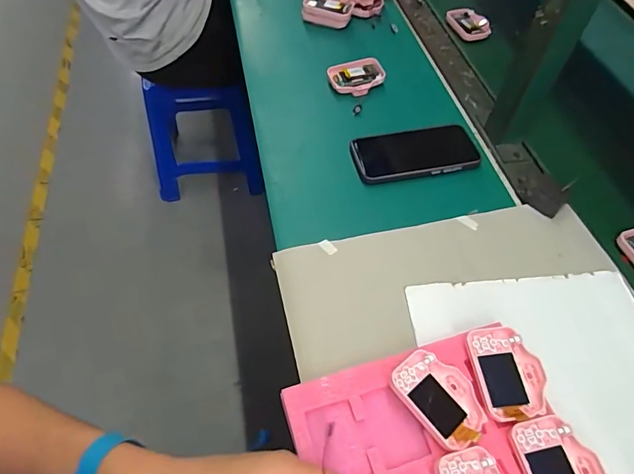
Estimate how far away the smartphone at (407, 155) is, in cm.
59.9
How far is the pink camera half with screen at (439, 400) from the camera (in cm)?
40.5
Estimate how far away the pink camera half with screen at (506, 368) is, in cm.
41.9
